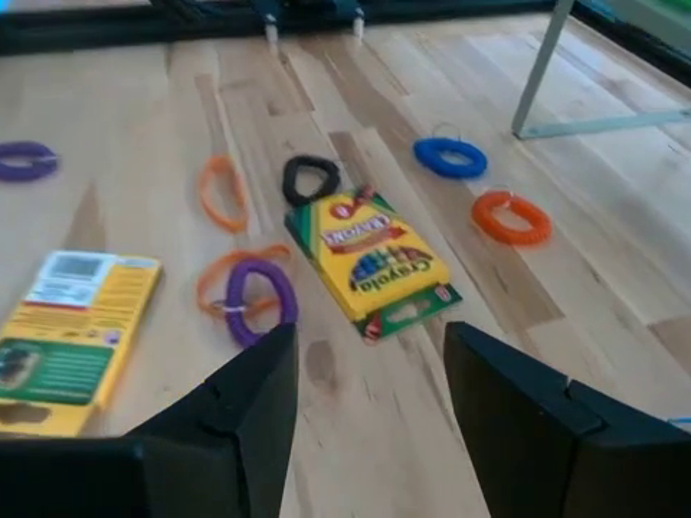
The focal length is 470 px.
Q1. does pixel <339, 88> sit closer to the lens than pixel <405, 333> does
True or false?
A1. false

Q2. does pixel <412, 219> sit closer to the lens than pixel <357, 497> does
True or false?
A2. false

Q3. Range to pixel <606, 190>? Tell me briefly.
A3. Roughly 37.5 cm from the viewpoint.

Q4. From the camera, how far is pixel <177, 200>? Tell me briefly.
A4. Around 34.1 cm.

